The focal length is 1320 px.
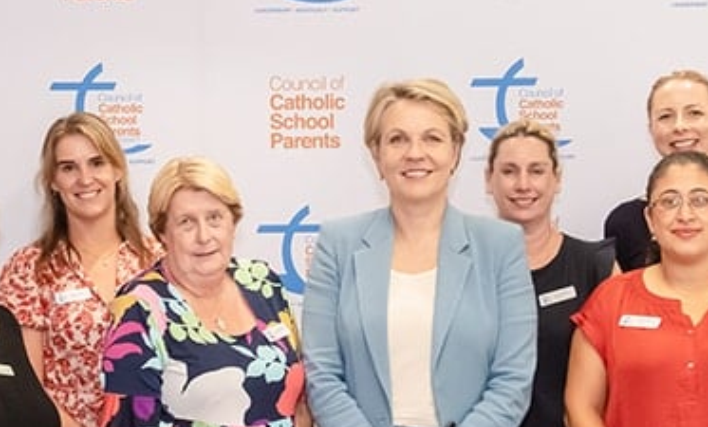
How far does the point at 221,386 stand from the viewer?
293cm

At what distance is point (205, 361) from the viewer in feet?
9.59

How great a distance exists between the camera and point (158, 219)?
3048mm

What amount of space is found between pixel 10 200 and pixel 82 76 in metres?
0.45

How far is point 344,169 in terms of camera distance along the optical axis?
13.7 ft

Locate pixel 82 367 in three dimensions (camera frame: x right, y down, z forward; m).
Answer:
(-0.72, 0.41, 3.46)

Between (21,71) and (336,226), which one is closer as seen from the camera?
(336,226)

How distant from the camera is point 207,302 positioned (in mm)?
3038

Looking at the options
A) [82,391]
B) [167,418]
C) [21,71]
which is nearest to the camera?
[167,418]

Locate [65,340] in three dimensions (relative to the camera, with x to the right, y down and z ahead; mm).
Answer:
(-768, 337, 3462)

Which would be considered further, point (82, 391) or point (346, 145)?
point (346, 145)

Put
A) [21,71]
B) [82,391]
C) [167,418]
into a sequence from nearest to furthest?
[167,418] → [82,391] → [21,71]

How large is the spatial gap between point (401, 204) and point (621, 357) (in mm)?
620

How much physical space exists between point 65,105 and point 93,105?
0.29 ft

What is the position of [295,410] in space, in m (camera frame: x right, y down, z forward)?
(-0.14, 0.46, 3.09)

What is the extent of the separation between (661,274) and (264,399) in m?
0.98

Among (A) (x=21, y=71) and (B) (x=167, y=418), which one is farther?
(A) (x=21, y=71)

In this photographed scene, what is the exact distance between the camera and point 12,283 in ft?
11.7

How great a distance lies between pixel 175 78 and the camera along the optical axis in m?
4.13

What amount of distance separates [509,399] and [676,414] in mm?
368

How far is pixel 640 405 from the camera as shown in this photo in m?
3.03

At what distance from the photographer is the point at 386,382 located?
3.04 metres

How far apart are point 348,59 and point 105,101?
2.52 ft
